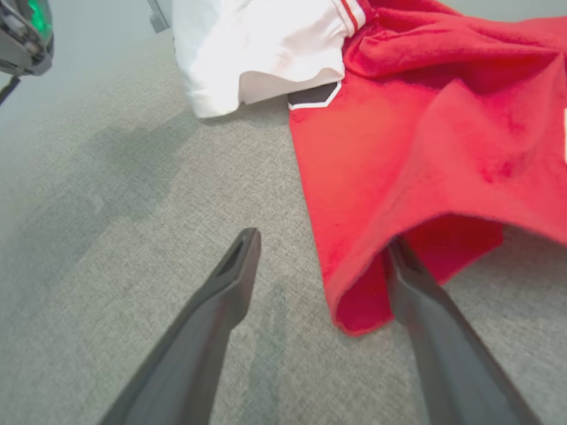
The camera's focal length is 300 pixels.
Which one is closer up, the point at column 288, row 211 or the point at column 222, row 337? the point at column 222, row 337
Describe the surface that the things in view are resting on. A plain grey, speckled surface
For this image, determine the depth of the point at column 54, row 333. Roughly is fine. 149 millimetres
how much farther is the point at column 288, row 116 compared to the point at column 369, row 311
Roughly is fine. 91 millimetres
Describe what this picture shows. Two dark gripper fingers reach toward a crumpled piece of red fabric on a grey surface, with white fabric behind it and part of a dark device with a green light at the upper left.
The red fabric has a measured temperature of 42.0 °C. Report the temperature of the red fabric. The red fabric's temperature is 42.0 °C.
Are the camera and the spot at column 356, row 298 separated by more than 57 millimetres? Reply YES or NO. YES
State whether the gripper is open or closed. The gripper is open.
